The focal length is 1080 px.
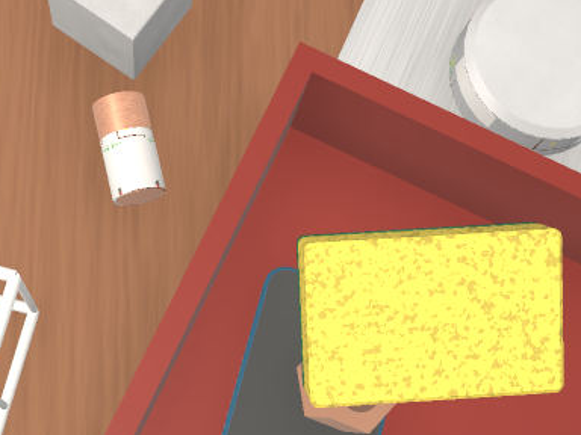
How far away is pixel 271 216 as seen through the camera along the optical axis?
534 mm

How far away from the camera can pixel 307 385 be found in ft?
1.476

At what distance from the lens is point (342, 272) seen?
0.438 m

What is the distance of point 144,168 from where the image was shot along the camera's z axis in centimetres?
50.8

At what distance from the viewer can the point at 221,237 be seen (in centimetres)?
45.3

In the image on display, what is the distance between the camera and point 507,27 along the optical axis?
540 millimetres

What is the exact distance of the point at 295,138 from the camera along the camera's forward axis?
0.546m

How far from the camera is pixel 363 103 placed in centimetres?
48.5

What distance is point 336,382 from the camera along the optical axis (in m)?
0.442
